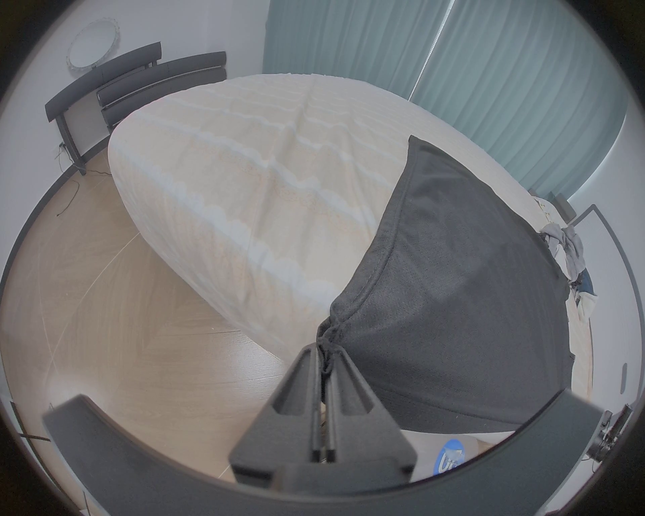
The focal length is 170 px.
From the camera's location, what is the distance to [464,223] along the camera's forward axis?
0.183 metres

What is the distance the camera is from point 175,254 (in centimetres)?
16.8

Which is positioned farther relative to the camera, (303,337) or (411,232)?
(411,232)

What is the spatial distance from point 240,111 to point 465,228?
370 mm

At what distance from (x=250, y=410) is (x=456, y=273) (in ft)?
1.842

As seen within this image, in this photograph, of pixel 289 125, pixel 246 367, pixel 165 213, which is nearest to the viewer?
pixel 165 213

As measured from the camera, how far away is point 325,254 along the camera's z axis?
0.122 metres

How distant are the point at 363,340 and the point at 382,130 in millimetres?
351

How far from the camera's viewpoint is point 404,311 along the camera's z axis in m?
0.120

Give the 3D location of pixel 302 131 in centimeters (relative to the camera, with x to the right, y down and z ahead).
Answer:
(-2.6, -16.8, 20.0)

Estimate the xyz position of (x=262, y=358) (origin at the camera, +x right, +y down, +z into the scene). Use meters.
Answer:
(-0.166, 0.282, 0.435)

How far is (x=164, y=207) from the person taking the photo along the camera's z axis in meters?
0.130

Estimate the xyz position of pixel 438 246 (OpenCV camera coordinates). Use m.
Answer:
(0.116, -0.012, 0.153)

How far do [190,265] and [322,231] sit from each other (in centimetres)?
14.0

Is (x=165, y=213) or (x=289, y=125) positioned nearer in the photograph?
(x=165, y=213)

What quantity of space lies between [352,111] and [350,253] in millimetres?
363

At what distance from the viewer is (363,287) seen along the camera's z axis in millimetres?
114

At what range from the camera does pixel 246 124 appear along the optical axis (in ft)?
0.623

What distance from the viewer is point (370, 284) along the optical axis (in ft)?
0.381

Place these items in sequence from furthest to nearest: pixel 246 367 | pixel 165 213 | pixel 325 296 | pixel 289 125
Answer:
1. pixel 246 367
2. pixel 289 125
3. pixel 165 213
4. pixel 325 296

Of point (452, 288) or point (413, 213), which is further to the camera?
point (413, 213)

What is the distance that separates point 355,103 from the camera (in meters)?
0.354

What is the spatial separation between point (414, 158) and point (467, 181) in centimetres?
11.6
